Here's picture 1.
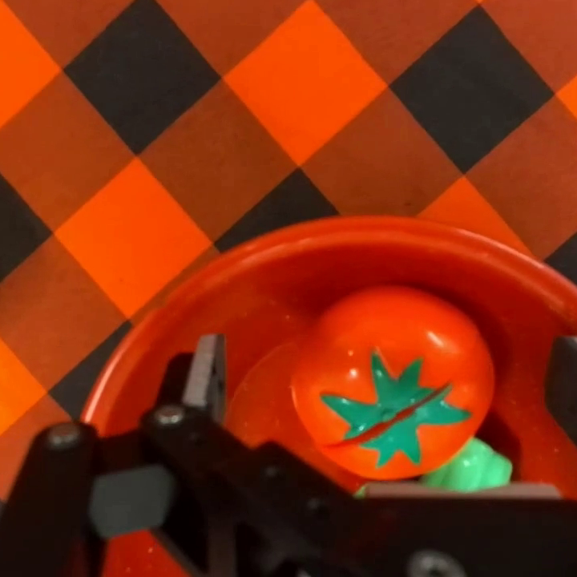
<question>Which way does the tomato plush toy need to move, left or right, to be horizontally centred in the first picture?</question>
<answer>Left.</answer>
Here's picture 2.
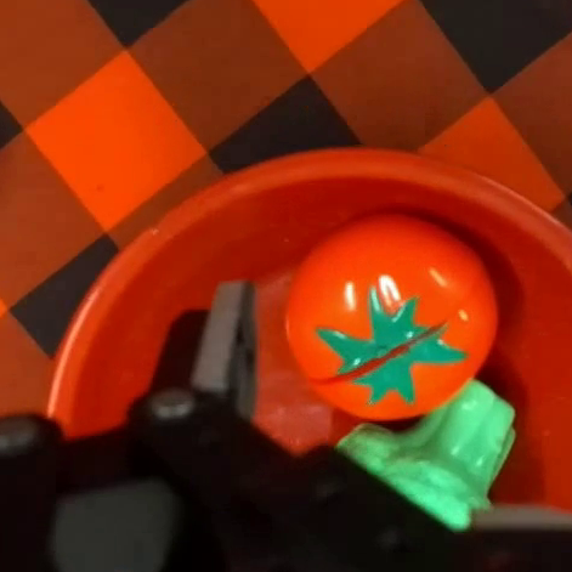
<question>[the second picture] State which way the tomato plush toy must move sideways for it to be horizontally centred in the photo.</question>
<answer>Left.</answer>
